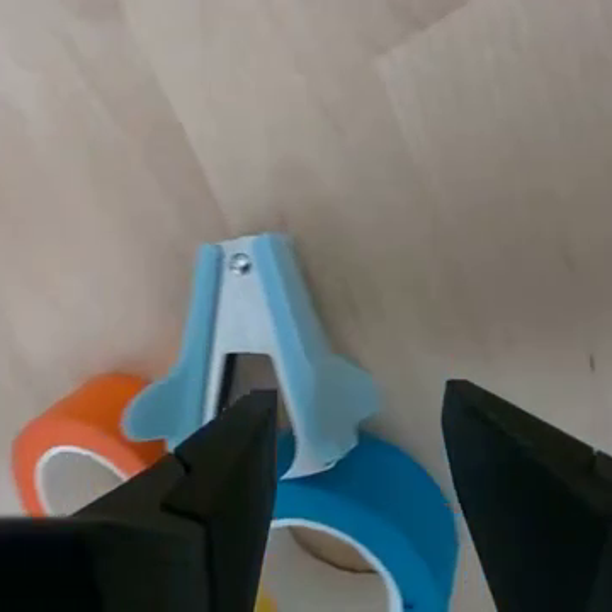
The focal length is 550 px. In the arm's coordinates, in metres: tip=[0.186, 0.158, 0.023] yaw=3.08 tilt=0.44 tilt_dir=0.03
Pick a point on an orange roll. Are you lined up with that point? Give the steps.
Orange roll: at (75, 459)
Where the gripper would land: (396, 353)
Error right in the picture ≈ -0.089 m
Error up in the picture ≈ -0.046 m
Picture right, in the arm's axes = (cos(yaw), sin(yaw)) = (cos(3.08), sin(3.08)) = (-0.998, 0.062)
Picture up, in the arm's axes = (-sin(yaw), cos(yaw)) = (-0.062, -0.998)
Move = error right × picture right + error up × picture up = -0.089 × (-0.998, 0.062) + (-0.046) × (-0.062, -0.998) = (0.092, 0.040) m
Target = tip + move = (0.186, 0.158) + (0.092, 0.040) = (0.278, 0.198) m
Length of the move = √(0.092² + 0.040²) = 0.100 m
Lined up (within 0.02 m)? 0.100 ≥ 0.02, so no
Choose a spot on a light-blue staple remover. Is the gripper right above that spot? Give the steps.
Light-blue staple remover: at (254, 340)
Where the gripper would land: (396, 353)
Error right in the picture ≈ -0.028 m
Error up in the picture ≈ 0.005 m
Picture right, in the arm's axes = (cos(yaw), sin(yaw)) = (cos(3.08), sin(3.08)) = (-0.998, 0.062)
Picture up, in the arm's axes = (-sin(yaw), cos(yaw)) = (-0.062, -0.998)
Move = error right × picture right + error up × picture up = -0.028 × (-0.998, 0.062) + 0.005 × (-0.062, -0.998) = (0.028, -0.007) m
Target = tip + move = (0.186, 0.158) + (0.028, -0.007) = (0.214, 0.151) m
Length of the move = √(0.028² + (-0.007)²) = 0.029 m
Lined up (within 0.02 m)? 0.029 ≥ 0.02, so no
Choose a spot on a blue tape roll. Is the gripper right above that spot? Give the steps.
Blue tape roll: at (354, 509)
Where the gripper would land: (396, 353)
Error right in the picture ≈ -0.001 m
Error up in the picture ≈ -0.029 m
Picture right, in the arm's axes = (cos(yaw), sin(yaw)) = (cos(3.08), sin(3.08)) = (-0.998, 0.062)
Picture up, in the arm's axes = (-sin(yaw), cos(yaw)) = (-0.062, -0.998)
Move = error right × picture right + error up × picture up = -0.001 × (-0.998, 0.062) + (-0.029) × (-0.062, -0.998) = (0.003, 0.029) m
Target = tip + move = (0.186, 0.158) + (0.003, 0.029) = (0.189, 0.187) m
Length of the move = √(0.003² + 0.029²) = 0.029 m
Lined up (within 0.02 m)? 0.029 ≥ 0.02, so no
